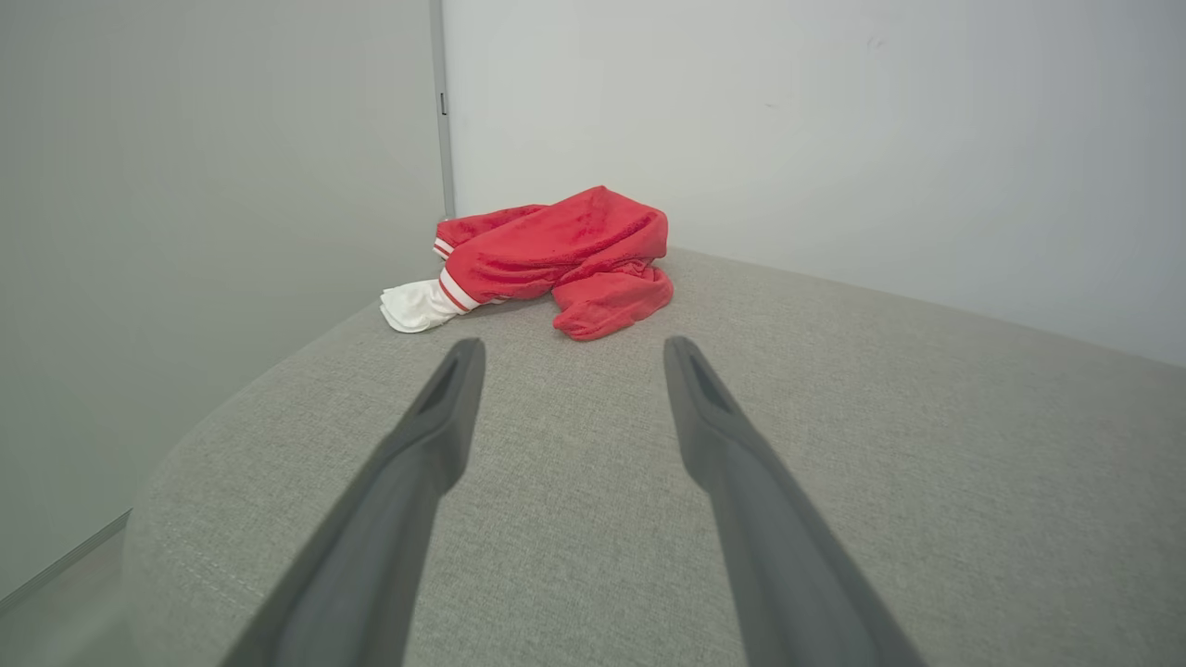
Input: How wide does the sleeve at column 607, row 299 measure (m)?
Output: around 0.047m
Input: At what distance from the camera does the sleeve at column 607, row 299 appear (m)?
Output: around 0.350m
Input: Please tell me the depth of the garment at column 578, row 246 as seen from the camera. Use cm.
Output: around 39.2cm
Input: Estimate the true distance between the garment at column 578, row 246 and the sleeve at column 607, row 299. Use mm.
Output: around 68mm
